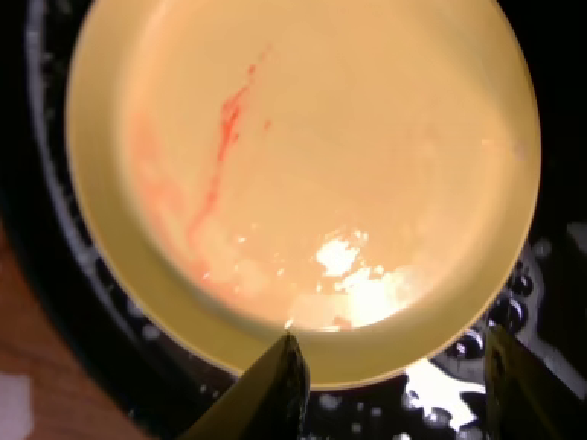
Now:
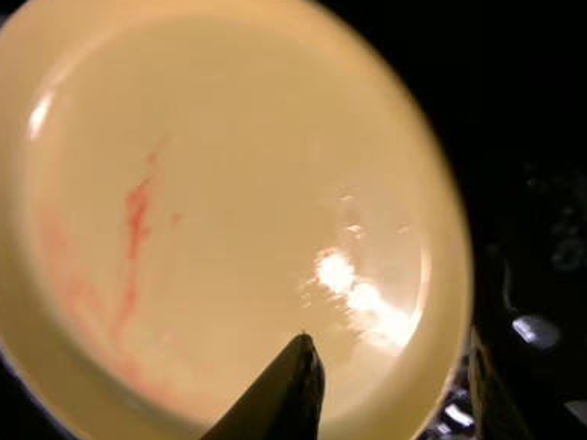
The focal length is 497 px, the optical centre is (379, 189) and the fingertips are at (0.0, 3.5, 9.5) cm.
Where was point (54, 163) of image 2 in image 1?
[157, 70]
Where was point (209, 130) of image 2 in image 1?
[310, 47]
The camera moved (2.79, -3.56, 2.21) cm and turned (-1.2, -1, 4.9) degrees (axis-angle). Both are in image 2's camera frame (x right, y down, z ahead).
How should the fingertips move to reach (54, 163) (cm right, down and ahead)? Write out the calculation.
Match in image 1: (157, 70)
Lens distortion: small
Without the rotation = (157, 70) rotated by (1.2, 1, -4.9) degrees = (157, 79)
Parallax in x = 157 - 54 = 103 px
Pixels from centre = 157 - 379 = -222 px
Depth = (focal length × move right - pixels from centre × move ahead) / parallax = (497 × 2.79 - (-222) × 2.21) / 103 = (1386.63 - (-490.62)) / 103 = 1877.25 / 103 = 18.2 cm
Right of the camera = (x - centre x) × depth / focal length = (54 - 379) × 18.2 / 497 = -11.9 cm
Down from the camera = (y - centre y) × depth / focal length = (163 - 189) × 18.2 / 497 = -1.0 cm
From the fingertips = (right, down, depth) - fingertips = (-11.9, -1.0, 18.2) - (0.0, 3.5, 9.5) = (-11.9, -4.5, 8.7) cm
Between the fingers? no
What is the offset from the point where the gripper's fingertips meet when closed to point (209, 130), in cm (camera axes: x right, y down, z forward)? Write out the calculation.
Match in image 1: (310, 47)
Lens distortion: small
Without the rotation = (310, 47) rotated by (1.2, 1, -4.9) degrees = (306, 42)
Parallax in x = 306 - 209 = 97 px
Pixels from centre = 306 - 379 = -73 px
Depth = (focal length × move right - pixels from centre × move ahead) / parallax = (497 × 2.79 - (-73) × 2.21) / 97 = (1386.63 - (-161.33)) / 97 = 1547.96 / 97 = 16.0 cm
Right of the camera = (x - centre x) × depth / focal length = (209 - 379) × 16.0 / 497 = -5.5 cm
Down from the camera = (y - centre y) × depth / focal length = (130 - 189) × 16.0 / 497 = -1.9 cm
From the fingertips = (right, down, depth) - fingertips = (-5.5, -1.9, 16.0) - (0.0, 3.5, 9.5) = (-5.5, -5.4, 6.5) cm
Between the fingers? no
